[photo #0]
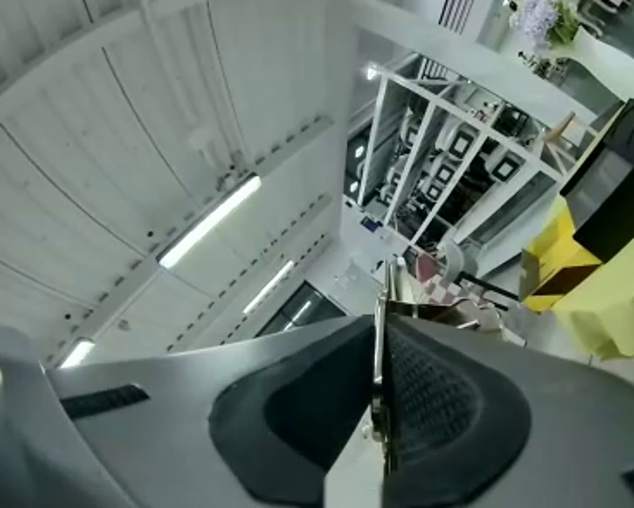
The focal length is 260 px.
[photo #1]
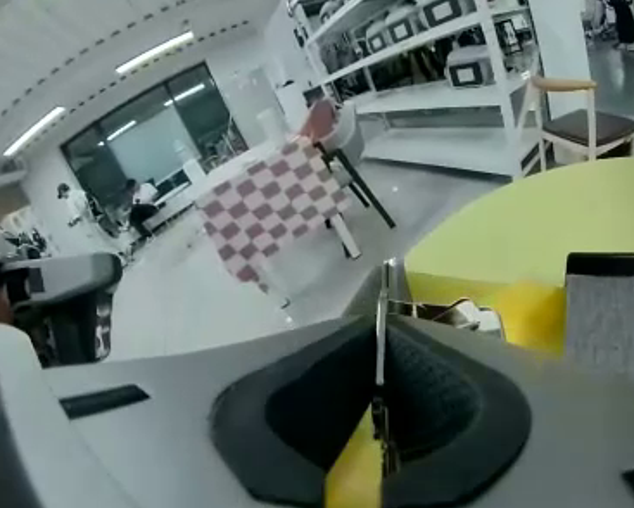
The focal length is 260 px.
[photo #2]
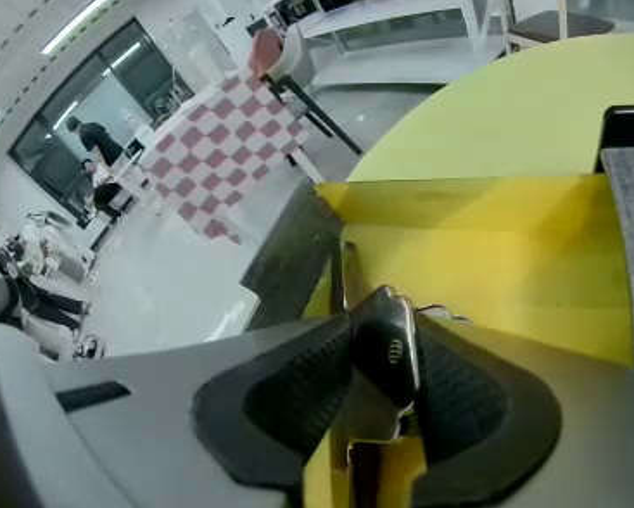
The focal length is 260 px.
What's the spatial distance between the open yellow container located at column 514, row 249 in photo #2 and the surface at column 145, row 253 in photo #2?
3.34 meters
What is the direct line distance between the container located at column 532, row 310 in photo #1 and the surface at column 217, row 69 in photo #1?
5.82 meters
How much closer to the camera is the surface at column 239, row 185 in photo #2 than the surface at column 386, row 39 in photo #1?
0.24 meters
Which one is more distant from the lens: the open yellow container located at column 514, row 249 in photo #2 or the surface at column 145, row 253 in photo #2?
The surface at column 145, row 253 in photo #2
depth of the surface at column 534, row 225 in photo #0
1.84 meters
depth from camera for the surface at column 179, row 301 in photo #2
1.91 meters
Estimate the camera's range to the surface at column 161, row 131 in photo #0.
1.87 meters
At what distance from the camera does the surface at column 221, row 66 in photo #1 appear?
4.25 meters
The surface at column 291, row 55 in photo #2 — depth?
1.16 meters
